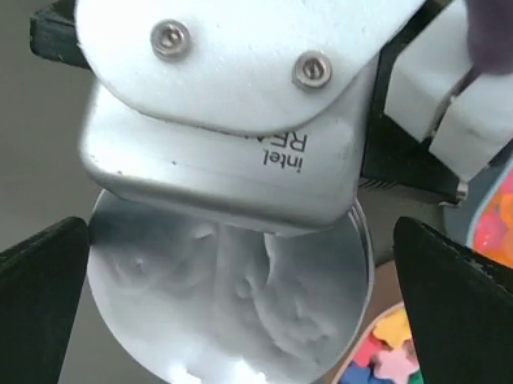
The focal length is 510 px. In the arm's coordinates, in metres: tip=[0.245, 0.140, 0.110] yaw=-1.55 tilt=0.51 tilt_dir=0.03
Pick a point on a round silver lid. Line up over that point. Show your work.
Round silver lid: at (234, 314)
Going straight down, the gripper lands at: (240, 232)
Offset right in the image ~ -0.002 m
Offset up in the image ~ -0.023 m
Image right, in the arm's axes = (cos(yaw), sin(yaw)) = (cos(-1.55), sin(-1.55)) = (0.021, -1.000)
Image up, in the arm's axes = (-sin(yaw), cos(yaw)) = (1.000, 0.021)
Move = offset right * image right + offset up * image up = -0.002 * (0.021, -1.000) + (-0.023) * (1.000, 0.021) = (-0.023, 0.002) m
Goal = tip + move = (0.245, 0.140) + (-0.023, 0.002) = (0.222, 0.142) m
Distance to move = sqrt((-0.023)**2 + 0.002**2) = 0.023 m
Lined up already (within 0.02 m)? 0.023 >= 0.02, so no
